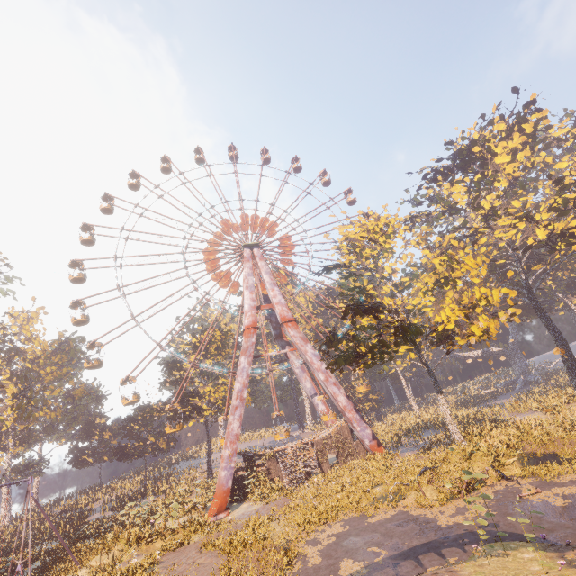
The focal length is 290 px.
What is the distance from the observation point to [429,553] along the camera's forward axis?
11008mm

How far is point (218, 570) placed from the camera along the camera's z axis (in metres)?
13.4

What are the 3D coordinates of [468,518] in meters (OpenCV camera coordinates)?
(8.09, 10.35, 12.91)

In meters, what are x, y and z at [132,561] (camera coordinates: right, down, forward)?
(-8.23, 14.48, 15.27)

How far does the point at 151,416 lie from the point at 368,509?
124 feet

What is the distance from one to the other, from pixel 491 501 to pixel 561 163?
91.4ft

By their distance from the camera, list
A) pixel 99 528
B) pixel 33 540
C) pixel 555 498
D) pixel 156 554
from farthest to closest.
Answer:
pixel 33 540 → pixel 99 528 → pixel 156 554 → pixel 555 498

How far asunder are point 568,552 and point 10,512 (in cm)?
6183

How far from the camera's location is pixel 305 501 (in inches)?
845

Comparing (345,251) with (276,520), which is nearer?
(276,520)

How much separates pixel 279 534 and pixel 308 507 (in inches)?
221

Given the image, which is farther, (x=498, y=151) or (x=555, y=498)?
(x=498, y=151)

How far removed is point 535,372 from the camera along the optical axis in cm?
6881

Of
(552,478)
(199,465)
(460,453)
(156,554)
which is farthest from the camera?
(199,465)

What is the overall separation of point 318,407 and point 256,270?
1952 centimetres

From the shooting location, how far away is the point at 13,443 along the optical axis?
144ft

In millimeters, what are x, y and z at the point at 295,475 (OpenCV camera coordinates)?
(678, 16625, 25516)

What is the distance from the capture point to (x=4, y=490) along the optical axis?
41.1 metres

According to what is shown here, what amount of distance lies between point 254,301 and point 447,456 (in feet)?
74.4

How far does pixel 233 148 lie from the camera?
49438 mm

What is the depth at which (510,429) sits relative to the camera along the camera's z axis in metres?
20.0

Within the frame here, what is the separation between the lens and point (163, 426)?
152 feet
